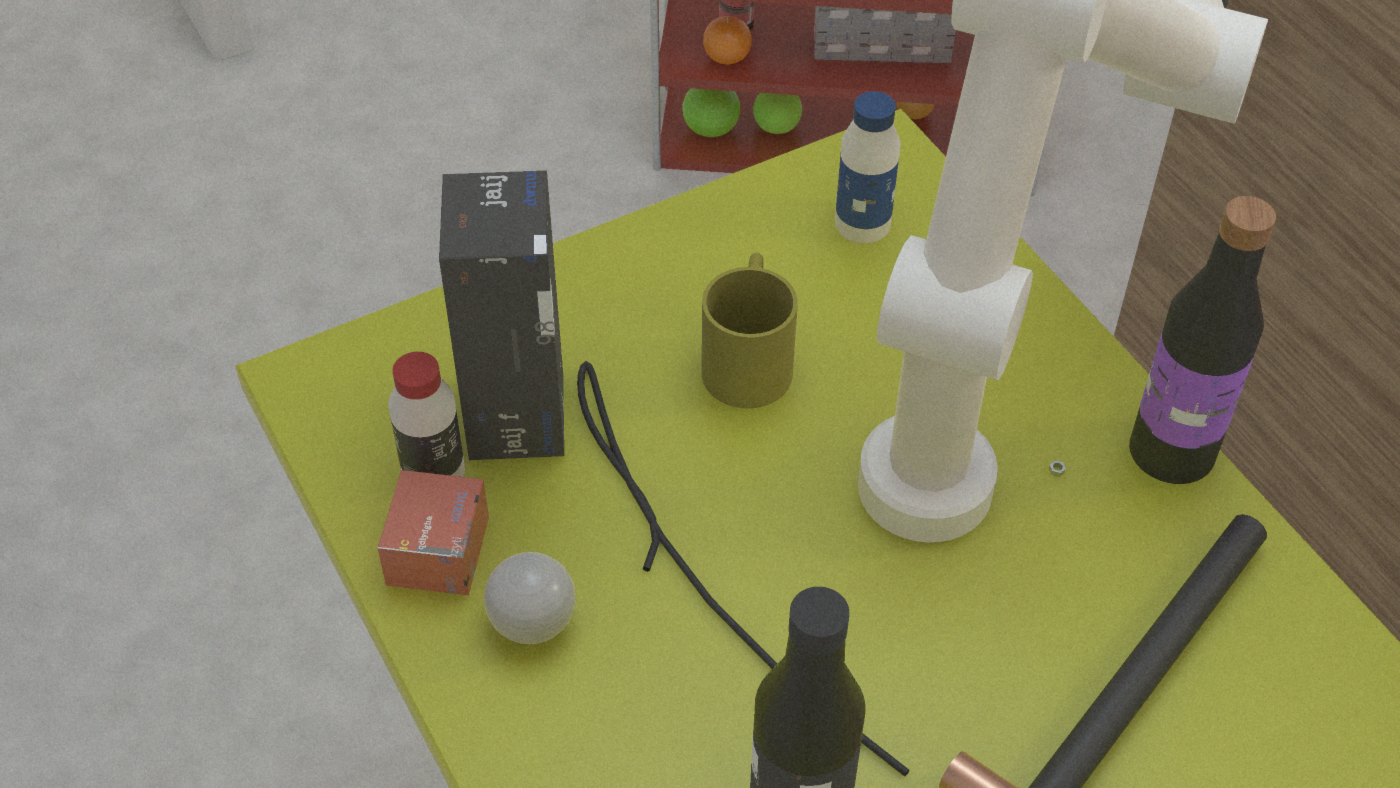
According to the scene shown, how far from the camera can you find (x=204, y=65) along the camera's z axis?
109.11 inches

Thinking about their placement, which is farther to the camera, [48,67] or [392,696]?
[48,67]

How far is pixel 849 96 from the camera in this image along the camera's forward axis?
249.8cm

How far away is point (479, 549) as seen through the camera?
1.219 m

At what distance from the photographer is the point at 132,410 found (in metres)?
2.342

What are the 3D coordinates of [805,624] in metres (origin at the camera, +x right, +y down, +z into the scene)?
(0.053, 0.115, 0.916)

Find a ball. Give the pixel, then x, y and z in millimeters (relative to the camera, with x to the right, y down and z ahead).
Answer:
[529,598], at (-106, 127, 1136)

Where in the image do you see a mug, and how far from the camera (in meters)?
(748,357), 1.260 meters

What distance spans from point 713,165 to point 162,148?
0.798m

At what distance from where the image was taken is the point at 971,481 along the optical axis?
1.219 m

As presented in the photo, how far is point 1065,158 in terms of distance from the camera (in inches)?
104.37

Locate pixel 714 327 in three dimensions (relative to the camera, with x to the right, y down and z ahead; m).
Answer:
(0.010, -0.045, 1.253)

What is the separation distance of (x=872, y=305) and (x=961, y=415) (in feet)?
0.751

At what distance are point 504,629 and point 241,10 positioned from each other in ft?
5.993

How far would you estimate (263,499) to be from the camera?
2253 millimetres

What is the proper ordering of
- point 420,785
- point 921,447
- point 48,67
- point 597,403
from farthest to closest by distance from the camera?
point 48,67 > point 420,785 > point 597,403 > point 921,447

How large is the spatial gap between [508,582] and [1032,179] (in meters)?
0.402

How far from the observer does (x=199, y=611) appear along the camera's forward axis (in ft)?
7.048

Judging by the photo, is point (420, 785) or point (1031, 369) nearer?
point (1031, 369)
